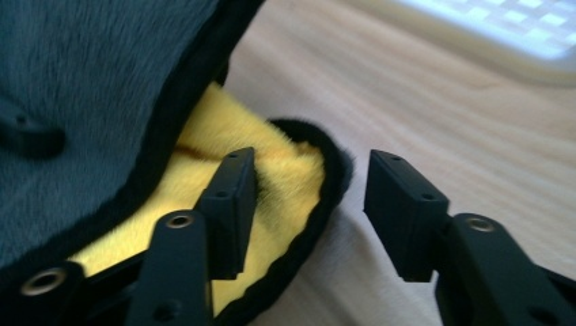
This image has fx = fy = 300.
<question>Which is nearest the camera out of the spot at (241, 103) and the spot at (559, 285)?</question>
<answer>spot at (559, 285)</answer>
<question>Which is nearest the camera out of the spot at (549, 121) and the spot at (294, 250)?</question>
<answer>spot at (294, 250)</answer>
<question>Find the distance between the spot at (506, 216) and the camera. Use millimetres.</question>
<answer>116</answer>
